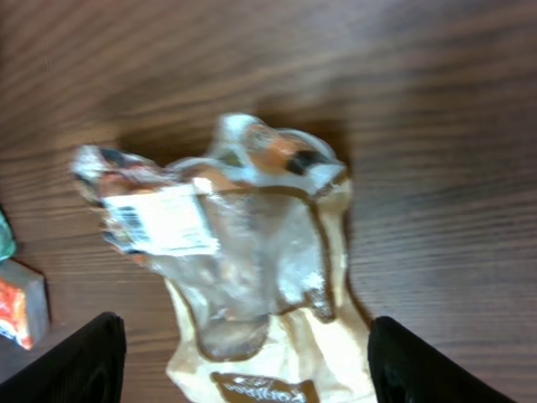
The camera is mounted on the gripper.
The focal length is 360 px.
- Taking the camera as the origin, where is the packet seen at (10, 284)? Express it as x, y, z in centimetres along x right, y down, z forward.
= [-19.9, 6.9, 29.3]
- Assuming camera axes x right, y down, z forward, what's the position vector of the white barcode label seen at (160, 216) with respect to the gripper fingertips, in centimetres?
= [-4.6, -2.7, 8.3]
